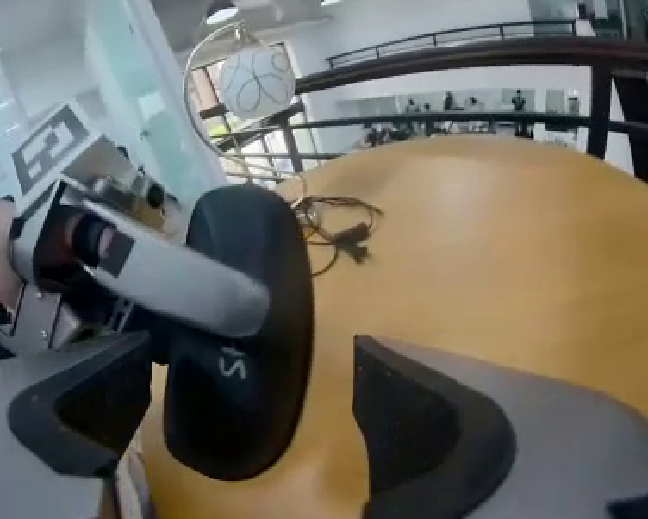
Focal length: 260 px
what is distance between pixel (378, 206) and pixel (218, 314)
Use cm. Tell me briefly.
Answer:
Measured point to point, pixel (378, 206) and pixel (218, 314) are 48.4 cm apart.
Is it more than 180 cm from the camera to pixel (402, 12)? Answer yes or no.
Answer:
yes
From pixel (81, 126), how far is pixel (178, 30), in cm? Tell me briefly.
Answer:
The segment joining pixel (81, 126) and pixel (178, 30) has a length of 487.3 cm.
